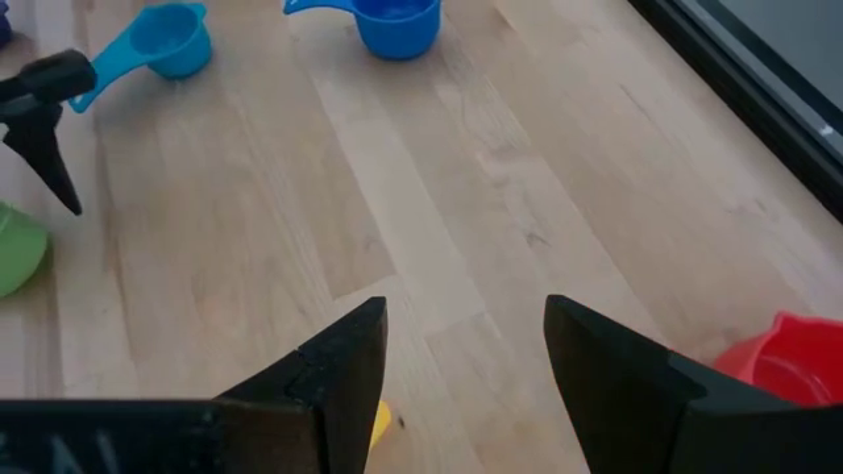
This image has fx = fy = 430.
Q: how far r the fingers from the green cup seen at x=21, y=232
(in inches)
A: 13.7 in
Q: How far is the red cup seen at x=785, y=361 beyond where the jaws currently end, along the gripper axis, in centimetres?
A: 11.8 cm
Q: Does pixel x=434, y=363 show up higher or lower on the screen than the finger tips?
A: lower
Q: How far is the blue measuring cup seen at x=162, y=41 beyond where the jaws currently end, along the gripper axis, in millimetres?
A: 318 mm
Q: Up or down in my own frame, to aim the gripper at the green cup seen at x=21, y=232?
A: down
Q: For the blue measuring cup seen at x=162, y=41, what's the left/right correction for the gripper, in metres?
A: left by 0.244 m
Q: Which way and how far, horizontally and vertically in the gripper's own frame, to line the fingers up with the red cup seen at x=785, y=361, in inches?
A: right by 8.2 in, then down by 4.0 in
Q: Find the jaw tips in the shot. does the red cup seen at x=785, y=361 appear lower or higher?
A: lower
